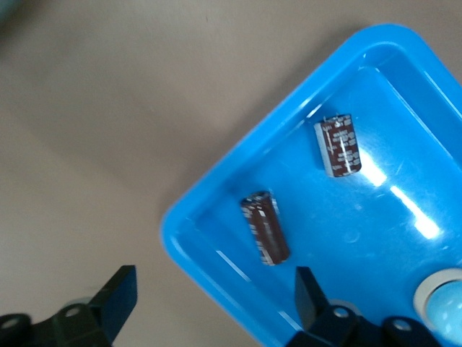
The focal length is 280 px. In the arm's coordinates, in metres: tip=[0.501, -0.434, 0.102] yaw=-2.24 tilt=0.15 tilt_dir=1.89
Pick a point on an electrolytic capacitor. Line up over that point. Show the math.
Electrolytic capacitor: pixel (258, 206)
Spot straight below the gripper: (232, 216)
Error right in the picture ≈ 0.025 m
Error up in the picture ≈ 0.020 m
Picture right, in the arm's axes = (cos(yaw), sin(yaw)) = (cos(-2.24), sin(-2.24)) = (-0.620, -0.784)
Picture up, in the arm's axes = (-sin(yaw), cos(yaw)) = (0.784, -0.620)
Move = error right × picture right + error up × picture up = 0.025 × (-0.620, -0.784) + 0.020 × (0.784, -0.620) = (0.000, -0.032) m
Target = tip + move = (0.501, -0.434) + (0.000, -0.032) = (0.501, -0.466) m
Distance to move = √(0.000² + (-0.032)²) = 0.032 m
Already lined up (within 0.02 m)? 0.032 ≥ 0.02, so no
